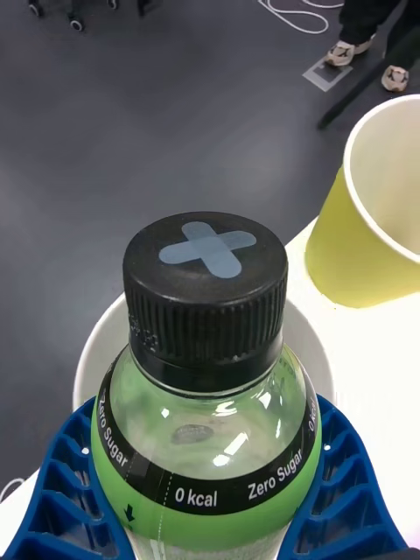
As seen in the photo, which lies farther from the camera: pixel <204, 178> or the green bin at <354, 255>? Looks like pixel <204, 178>.
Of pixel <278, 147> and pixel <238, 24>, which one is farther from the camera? Pixel <238, 24> is more distant.
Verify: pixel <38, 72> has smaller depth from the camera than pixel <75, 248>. No
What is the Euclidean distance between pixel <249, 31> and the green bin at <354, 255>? That's roughly 1.84 m.
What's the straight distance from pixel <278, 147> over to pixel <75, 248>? Estimated: 0.95 m.
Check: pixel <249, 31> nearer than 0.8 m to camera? No
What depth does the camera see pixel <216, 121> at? I'd say 1.53 m.
